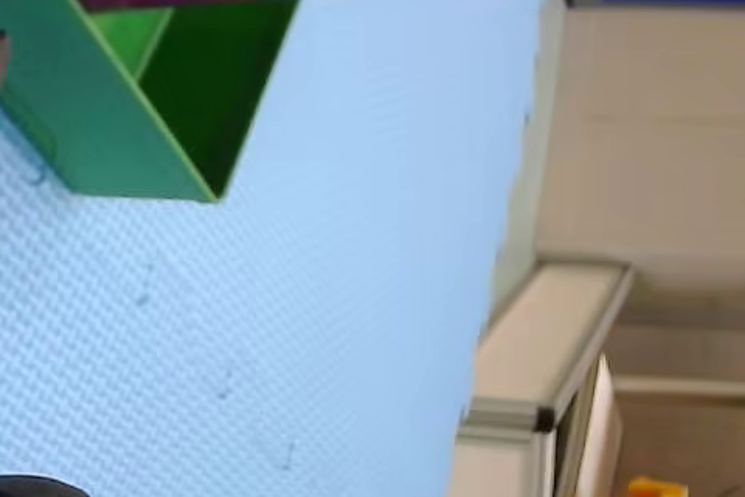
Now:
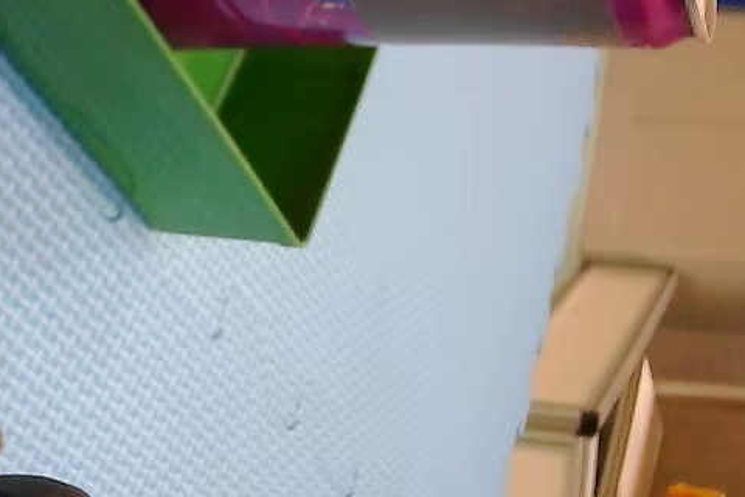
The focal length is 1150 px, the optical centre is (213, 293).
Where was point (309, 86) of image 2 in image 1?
[226, 52]
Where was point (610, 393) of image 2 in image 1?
[567, 389]
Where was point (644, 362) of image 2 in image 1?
[601, 359]
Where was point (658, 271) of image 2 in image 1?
[614, 268]
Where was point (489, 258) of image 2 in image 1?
[424, 237]
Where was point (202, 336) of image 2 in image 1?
[127, 300]
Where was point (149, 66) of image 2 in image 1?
[60, 23]
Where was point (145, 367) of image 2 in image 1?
[70, 328]
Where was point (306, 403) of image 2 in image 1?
[237, 371]
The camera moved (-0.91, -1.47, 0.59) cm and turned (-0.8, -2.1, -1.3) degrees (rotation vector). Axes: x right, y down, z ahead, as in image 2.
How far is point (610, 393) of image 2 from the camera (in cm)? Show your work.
In image 1: (567, 389)
Lens distortion: too large to triangulate
Depth by eye ≈ 133.5 cm
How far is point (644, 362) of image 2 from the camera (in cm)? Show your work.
In image 1: (601, 359)
Lens distortion: too large to triangulate
Depth by eye ≈ 151.3 cm
